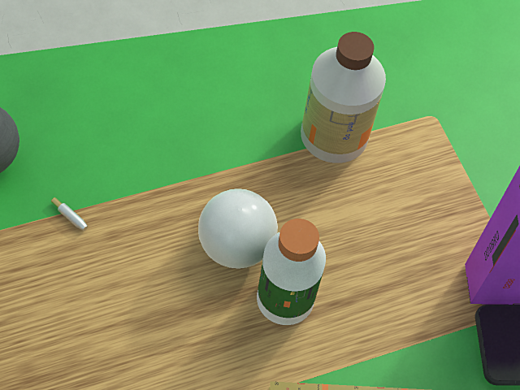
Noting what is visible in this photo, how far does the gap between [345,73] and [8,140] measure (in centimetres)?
29.0

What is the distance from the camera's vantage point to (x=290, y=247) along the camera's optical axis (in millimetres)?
745

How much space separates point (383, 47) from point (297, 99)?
110 mm

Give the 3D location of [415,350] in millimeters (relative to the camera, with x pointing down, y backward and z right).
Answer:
(129, -832, 129)

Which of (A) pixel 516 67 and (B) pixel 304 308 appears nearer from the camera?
(B) pixel 304 308

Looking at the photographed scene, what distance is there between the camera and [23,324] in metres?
0.818

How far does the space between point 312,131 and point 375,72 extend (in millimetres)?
86

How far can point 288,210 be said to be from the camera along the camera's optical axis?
89.0 centimetres

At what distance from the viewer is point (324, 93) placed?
844 millimetres

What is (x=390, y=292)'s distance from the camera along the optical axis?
857 millimetres

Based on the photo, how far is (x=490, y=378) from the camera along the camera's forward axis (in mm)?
816

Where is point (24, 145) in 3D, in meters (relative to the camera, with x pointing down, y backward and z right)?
(-0.044, -0.905, -0.213)

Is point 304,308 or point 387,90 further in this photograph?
point 387,90

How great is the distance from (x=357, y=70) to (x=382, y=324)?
0.701 ft

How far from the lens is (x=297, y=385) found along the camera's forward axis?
0.794 metres

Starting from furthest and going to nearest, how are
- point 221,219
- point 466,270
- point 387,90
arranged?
point 387,90
point 466,270
point 221,219

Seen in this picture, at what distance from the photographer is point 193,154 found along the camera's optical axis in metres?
0.913

